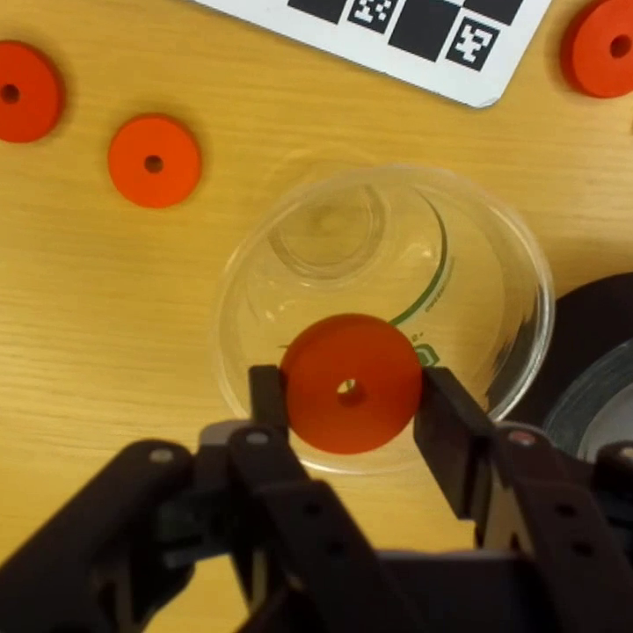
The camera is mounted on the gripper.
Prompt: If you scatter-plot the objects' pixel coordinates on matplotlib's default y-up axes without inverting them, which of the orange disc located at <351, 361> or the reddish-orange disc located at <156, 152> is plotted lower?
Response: the reddish-orange disc

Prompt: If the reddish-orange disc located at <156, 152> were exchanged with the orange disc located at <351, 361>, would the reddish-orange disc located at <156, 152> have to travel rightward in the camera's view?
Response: yes

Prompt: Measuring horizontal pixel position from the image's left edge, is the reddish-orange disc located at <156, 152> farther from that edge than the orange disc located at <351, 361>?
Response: no

